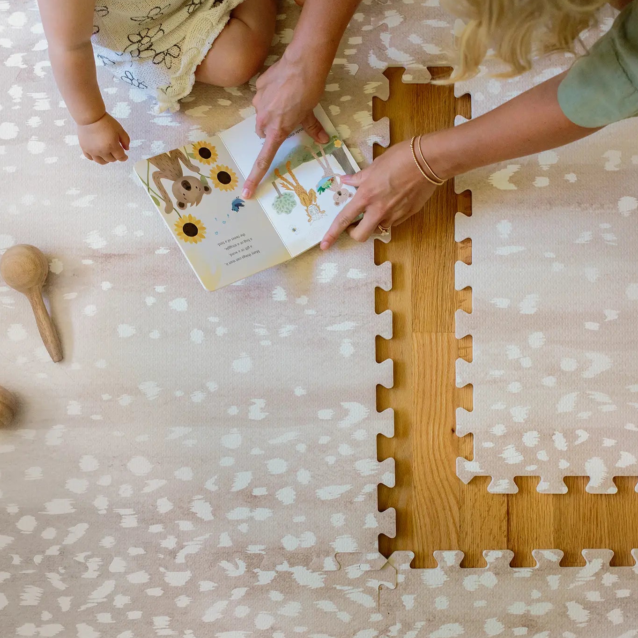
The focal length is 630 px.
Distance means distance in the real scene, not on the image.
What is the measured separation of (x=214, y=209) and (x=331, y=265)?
19 centimetres

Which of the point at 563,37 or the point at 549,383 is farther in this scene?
the point at 549,383

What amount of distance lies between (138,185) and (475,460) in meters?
0.64

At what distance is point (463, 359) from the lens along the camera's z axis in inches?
36.9

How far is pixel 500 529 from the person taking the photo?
36.3 inches

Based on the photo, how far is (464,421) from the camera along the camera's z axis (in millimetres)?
929

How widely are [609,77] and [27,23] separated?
0.84m

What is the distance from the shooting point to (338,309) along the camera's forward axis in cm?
94

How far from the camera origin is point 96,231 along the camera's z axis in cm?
96

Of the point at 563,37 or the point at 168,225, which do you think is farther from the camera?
the point at 168,225

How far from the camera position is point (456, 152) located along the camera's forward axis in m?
0.82

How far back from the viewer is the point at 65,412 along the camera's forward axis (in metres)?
0.94

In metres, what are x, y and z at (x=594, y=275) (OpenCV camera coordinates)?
(0.41, -0.07, 0.94)

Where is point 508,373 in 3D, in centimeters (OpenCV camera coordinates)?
(28, 8, 93)

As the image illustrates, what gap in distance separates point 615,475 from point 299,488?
0.47 m

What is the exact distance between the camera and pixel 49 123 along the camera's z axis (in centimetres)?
97

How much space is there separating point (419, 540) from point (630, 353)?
417 millimetres

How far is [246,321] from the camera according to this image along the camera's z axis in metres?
0.95

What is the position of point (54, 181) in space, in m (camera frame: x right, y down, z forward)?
(-0.39, -0.20, 0.97)

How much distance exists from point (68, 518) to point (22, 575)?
11 centimetres
